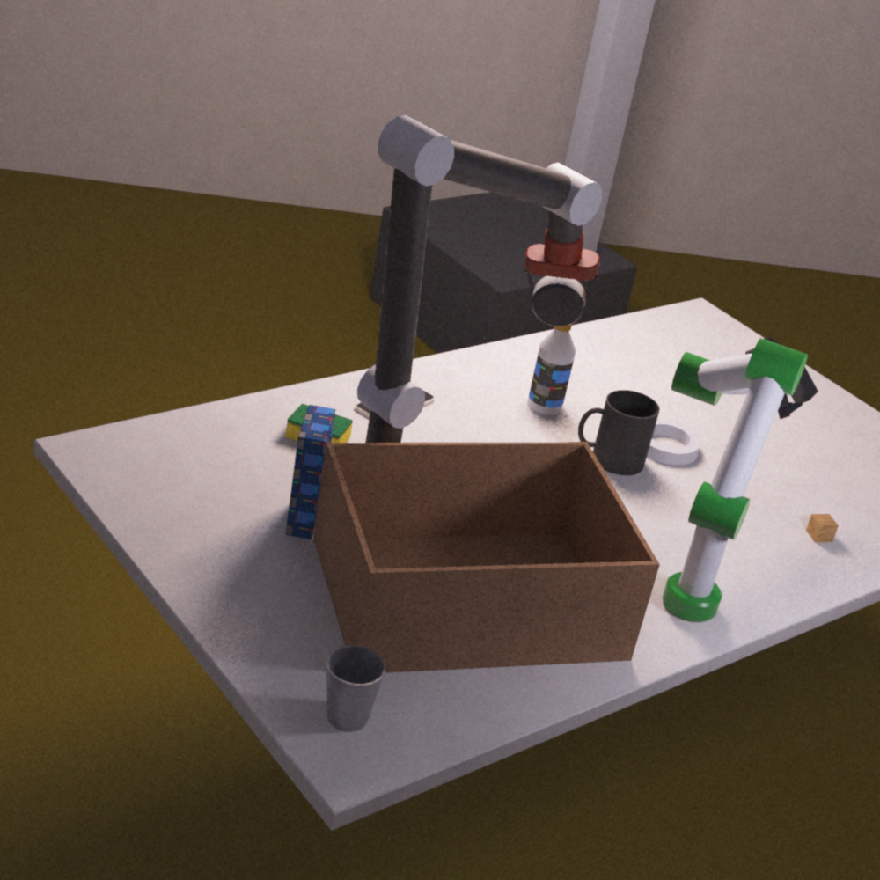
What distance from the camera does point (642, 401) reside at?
2.501 meters

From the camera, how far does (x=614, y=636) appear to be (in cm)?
203.7

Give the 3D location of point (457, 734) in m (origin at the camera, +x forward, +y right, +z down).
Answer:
(1.890, 0.022, 0.376)

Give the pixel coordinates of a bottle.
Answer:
[552,371]

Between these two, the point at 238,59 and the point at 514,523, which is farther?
the point at 238,59

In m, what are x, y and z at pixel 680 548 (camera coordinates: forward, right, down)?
(2.327, 0.379, 0.171)

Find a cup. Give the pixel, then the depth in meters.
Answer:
(352, 685), 1.807 meters

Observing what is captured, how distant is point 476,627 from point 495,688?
3.44 inches

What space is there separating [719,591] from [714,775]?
892 mm

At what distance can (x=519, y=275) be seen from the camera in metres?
4.058

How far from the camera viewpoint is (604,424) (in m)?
2.464

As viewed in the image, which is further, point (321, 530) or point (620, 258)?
point (620, 258)

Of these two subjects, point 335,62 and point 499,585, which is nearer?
point 499,585

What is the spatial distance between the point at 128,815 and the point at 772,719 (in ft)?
4.436

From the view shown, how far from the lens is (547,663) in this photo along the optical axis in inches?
80.04

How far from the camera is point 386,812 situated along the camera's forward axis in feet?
8.935

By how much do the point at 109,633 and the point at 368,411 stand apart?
0.870 meters

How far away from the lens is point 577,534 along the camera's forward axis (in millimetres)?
2239

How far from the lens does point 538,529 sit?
7.494ft
